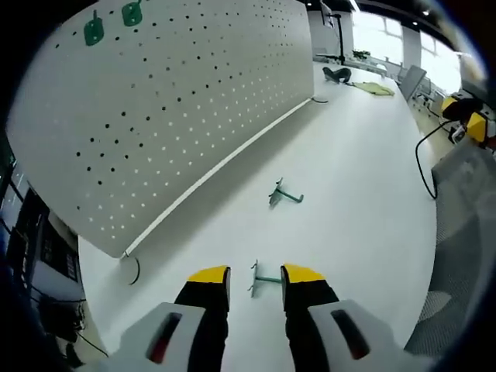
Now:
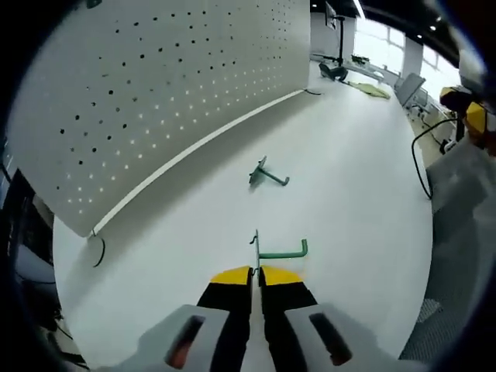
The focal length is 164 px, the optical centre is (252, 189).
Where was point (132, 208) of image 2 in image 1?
[161, 232]
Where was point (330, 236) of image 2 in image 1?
[341, 247]
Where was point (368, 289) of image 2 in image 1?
[375, 291]
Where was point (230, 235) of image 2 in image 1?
[254, 252]
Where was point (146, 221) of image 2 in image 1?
[176, 243]
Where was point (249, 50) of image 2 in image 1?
[254, 70]
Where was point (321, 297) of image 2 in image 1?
hidden
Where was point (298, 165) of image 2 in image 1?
[311, 182]
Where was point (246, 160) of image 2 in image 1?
[263, 180]
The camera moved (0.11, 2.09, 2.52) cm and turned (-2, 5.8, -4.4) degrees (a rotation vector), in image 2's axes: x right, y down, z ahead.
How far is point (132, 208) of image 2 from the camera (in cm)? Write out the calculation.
Match in image 1: (161, 232)
Lens distortion: too large to triangulate
Depth ~ 19.4 cm
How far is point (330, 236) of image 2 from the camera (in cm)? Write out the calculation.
Match in image 1: (341, 247)
Lens distortion: too large to triangulate
Depth ~ 15.7 cm
